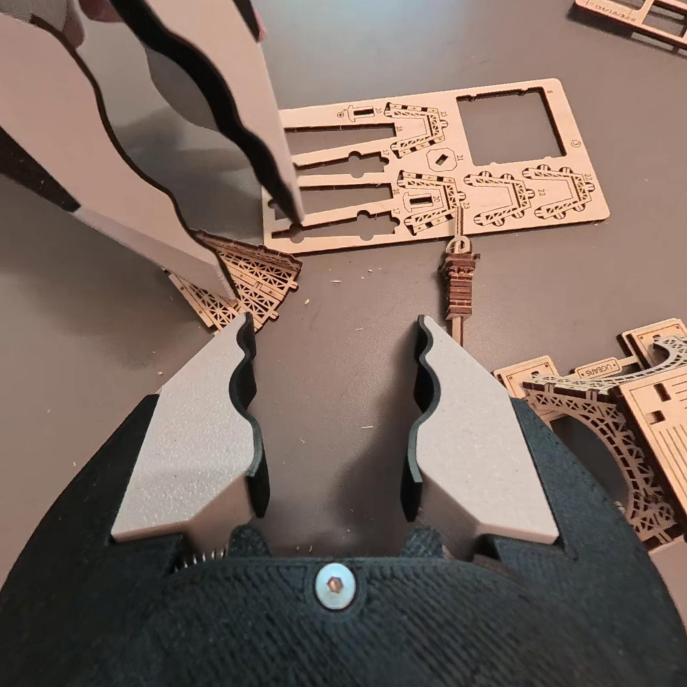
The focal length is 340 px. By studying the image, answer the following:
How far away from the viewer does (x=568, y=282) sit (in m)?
0.161

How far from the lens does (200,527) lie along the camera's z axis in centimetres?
6.2

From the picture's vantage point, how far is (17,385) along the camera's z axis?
0.149 meters

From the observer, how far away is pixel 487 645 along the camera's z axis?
0.144 ft

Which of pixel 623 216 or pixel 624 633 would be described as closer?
pixel 624 633

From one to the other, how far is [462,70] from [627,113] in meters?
0.090

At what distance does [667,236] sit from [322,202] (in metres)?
0.165

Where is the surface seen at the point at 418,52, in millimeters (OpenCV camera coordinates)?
(43, -170, 204)

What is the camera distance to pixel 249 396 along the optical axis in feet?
0.354

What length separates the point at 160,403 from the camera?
3.36 inches

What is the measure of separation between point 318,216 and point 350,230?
0.056ft

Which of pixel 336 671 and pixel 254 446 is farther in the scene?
pixel 254 446

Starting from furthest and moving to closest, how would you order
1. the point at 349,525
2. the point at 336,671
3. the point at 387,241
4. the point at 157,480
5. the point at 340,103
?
the point at 340,103
the point at 387,241
the point at 349,525
the point at 157,480
the point at 336,671

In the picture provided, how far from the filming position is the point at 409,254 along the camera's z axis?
166mm

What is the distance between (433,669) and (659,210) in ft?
0.712

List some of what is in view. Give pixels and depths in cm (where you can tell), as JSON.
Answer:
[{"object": "light punched-out plywood sheet", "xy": [501, 151], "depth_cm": 18.2}, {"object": "thin rod", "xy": [458, 329]}]

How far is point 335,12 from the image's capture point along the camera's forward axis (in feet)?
0.705

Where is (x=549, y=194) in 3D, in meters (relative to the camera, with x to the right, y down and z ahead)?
(0.100, -0.073, 0.172)
